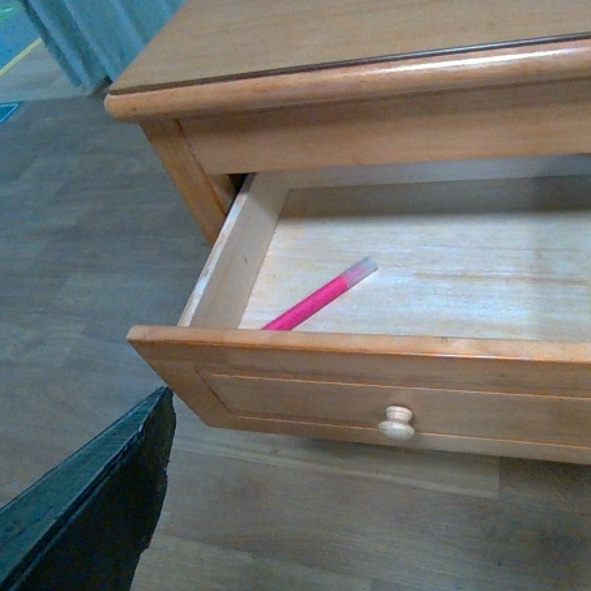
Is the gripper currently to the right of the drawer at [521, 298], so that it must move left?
No
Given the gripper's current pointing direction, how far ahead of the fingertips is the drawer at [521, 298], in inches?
11.3in
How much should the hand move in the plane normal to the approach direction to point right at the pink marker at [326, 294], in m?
Left 0.016m, then down 0.171m
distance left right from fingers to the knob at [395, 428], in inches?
Right 1.2in
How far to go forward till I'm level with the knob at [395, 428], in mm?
171mm
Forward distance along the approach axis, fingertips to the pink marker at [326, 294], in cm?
32.3cm
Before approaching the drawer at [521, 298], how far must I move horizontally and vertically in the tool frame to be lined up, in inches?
Right 5.7in, then down 6.0in
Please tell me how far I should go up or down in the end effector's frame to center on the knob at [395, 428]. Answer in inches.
Down 7.2in
